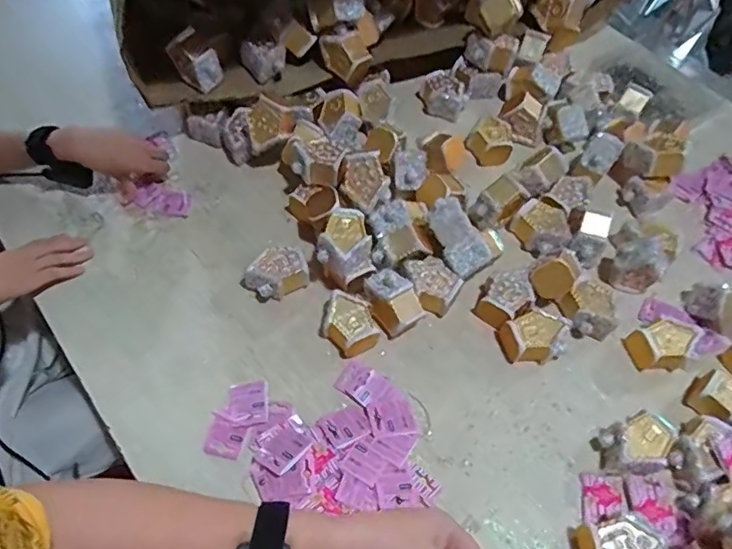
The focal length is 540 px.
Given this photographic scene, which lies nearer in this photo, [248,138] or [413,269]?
[413,269]

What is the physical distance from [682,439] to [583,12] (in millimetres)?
819

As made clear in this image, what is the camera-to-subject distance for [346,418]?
65.3 centimetres

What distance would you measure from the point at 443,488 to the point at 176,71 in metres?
0.751

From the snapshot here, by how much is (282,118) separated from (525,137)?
41.1 centimetres

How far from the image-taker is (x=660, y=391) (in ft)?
2.335

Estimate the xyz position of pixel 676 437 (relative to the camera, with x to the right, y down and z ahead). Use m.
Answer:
(0.372, 0.198, 0.639)

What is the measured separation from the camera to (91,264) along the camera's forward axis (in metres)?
0.766

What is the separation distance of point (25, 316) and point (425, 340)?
0.621 meters

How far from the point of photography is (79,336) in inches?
27.18

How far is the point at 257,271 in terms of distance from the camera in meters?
0.731

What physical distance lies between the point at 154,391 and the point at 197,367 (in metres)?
0.061

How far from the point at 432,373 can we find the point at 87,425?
492mm

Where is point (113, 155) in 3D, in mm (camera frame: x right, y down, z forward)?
(-365, -168, 783)

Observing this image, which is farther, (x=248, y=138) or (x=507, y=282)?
(x=248, y=138)

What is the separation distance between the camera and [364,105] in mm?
934

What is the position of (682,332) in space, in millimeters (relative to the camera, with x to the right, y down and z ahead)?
(416, 80, 717)

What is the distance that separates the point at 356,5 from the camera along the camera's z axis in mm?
868

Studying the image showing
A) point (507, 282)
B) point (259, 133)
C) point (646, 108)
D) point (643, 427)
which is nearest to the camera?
point (643, 427)

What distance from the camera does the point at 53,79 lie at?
124.8cm

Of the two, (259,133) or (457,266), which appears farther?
(259,133)

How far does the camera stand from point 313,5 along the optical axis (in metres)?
0.868

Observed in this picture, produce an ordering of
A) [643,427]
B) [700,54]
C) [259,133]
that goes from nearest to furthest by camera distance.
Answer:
[643,427]
[259,133]
[700,54]
